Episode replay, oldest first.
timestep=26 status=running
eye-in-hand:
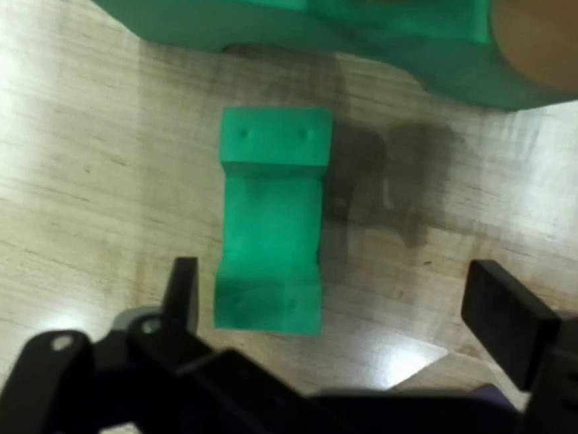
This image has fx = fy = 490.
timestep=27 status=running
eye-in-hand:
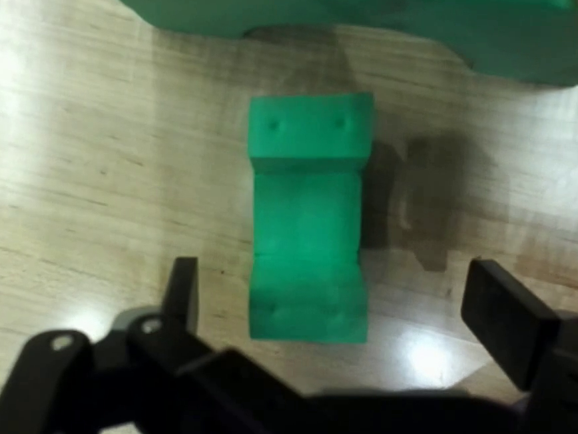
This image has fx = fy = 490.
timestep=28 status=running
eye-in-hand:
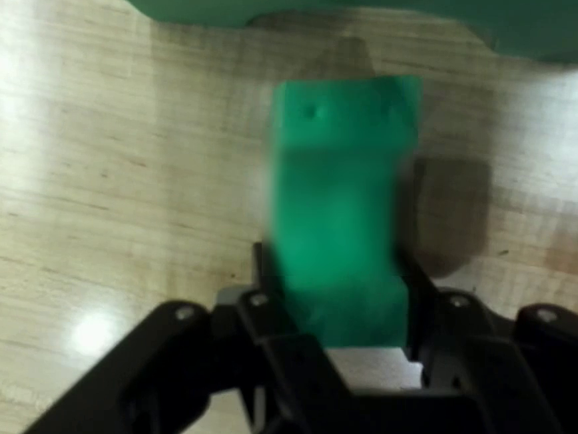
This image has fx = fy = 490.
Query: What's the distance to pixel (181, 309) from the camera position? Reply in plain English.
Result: The depth of pixel (181, 309) is 4.5 inches.
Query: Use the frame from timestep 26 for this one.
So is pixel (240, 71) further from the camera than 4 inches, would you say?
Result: yes
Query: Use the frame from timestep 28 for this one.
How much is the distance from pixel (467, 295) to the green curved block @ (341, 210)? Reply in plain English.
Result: Pixel (467, 295) and the green curved block @ (341, 210) sit about 1.6 inches from each other.
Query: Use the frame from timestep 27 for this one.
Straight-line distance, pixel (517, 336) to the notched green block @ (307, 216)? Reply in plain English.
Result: The distance separating pixel (517, 336) and the notched green block @ (307, 216) is roughly 2.7 inches.
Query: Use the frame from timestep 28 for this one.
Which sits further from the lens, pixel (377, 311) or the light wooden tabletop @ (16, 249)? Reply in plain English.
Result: Of the light wooden tabletop @ (16, 249) and pixel (377, 311), the one sitting further away is the light wooden tabletop @ (16, 249).
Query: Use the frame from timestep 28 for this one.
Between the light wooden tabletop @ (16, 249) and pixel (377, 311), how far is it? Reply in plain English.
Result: The vector from pixel (377, 311) to the light wooden tabletop @ (16, 249) has a length of 5.6 inches.
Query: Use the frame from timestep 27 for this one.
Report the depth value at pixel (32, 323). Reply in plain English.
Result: Pixel (32, 323) is at a depth of 7.8 inches.
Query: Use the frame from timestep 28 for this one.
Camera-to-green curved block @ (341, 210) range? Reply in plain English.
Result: From the lens, the green curved block @ (341, 210) is about 5.4 inches away.
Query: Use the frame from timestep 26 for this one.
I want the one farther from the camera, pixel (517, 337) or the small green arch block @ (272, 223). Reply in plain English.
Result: Looking at pixel (517, 337) and the small green arch block @ (272, 223), the one further back is the small green arch block @ (272, 223).
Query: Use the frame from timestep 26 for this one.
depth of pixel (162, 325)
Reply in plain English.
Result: The camera sees pixel (162, 325) at a depth of 4.4 inches.
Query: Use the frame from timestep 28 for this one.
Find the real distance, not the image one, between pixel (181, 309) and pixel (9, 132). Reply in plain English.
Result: Going straight from pixel (181, 309) to pixel (9, 132) covers 4.6 inches.
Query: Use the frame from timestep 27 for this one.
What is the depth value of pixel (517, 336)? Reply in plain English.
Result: From the lens, pixel (517, 336) is about 5.4 inches away.
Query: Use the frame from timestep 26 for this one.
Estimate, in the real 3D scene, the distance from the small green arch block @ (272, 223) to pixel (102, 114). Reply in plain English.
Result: As the crow flies, the small green arch block @ (272, 223) to pixel (102, 114) is 3.4 inches.
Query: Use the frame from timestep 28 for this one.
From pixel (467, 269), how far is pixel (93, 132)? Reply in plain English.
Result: The direct distance between pixel (467, 269) and pixel (93, 132) works out to 5.7 inches.
